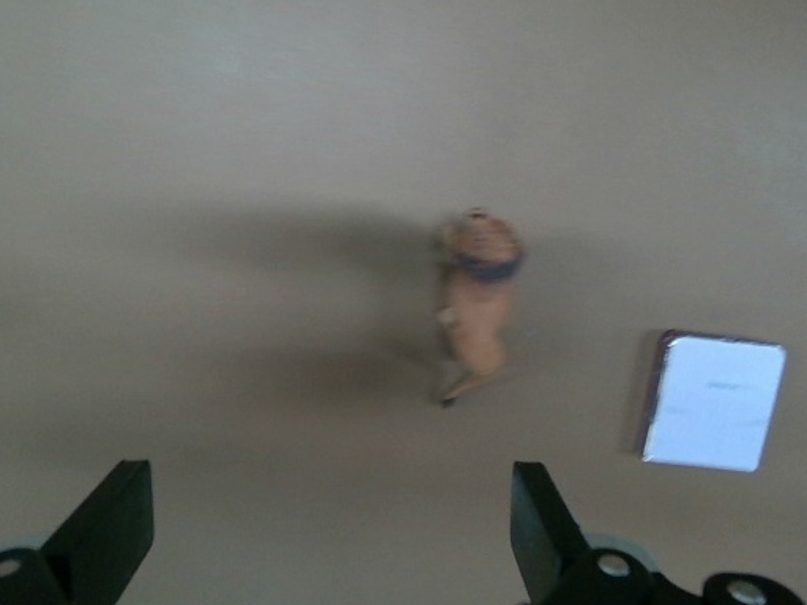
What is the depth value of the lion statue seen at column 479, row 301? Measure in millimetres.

~320 millimetres

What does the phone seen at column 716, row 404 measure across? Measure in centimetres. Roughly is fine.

~8 centimetres

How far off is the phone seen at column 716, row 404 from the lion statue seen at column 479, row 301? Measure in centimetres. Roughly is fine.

~19 centimetres

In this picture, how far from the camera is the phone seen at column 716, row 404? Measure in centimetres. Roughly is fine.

~39 centimetres

